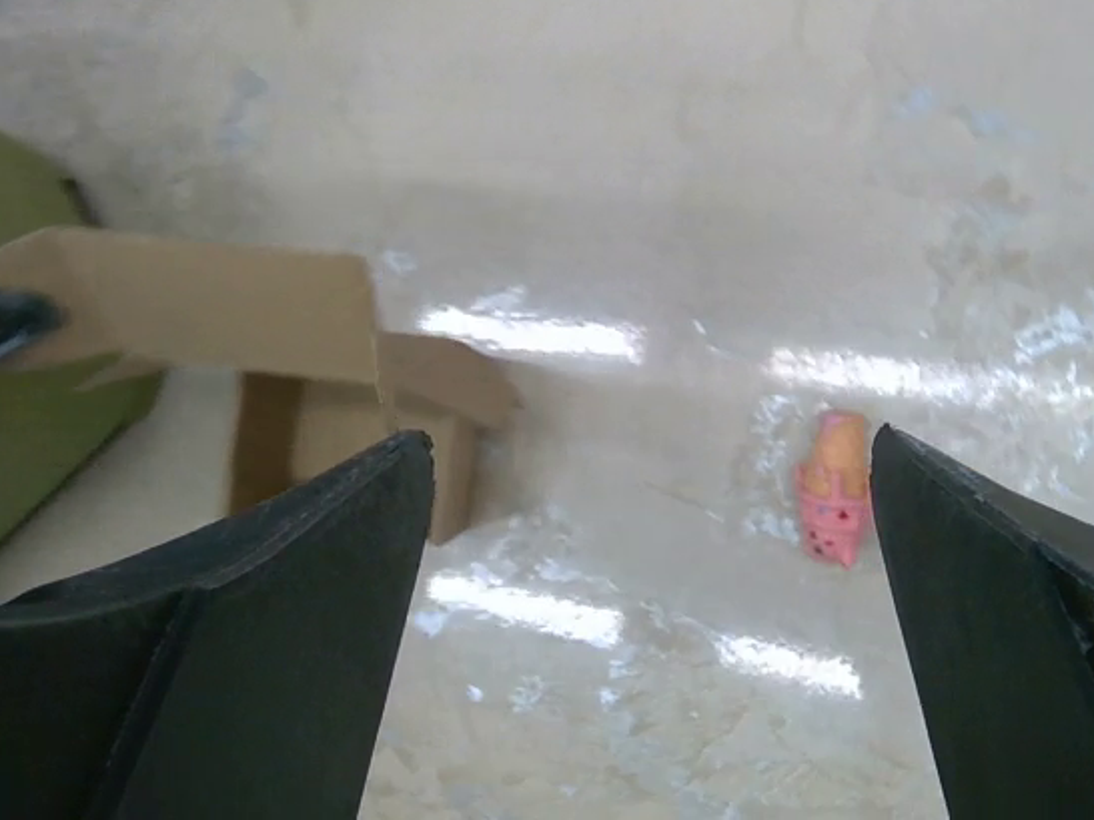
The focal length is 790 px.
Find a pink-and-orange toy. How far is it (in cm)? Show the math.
Pixel: (832, 484)
Endpoints: (829, 411), (836, 562)
Size in the image = √((836 - 829)² + (562 - 411)²) = 151 px
Physical size ≈ 7.0 cm
Depth = focal length × physical size / size in the image = 790 × 7.0 / 151 = 36.6 cm
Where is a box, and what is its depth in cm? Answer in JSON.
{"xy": [115, 287], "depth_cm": 26.5}
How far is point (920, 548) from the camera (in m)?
0.120
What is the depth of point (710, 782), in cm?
39.6
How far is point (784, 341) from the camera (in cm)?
41.2
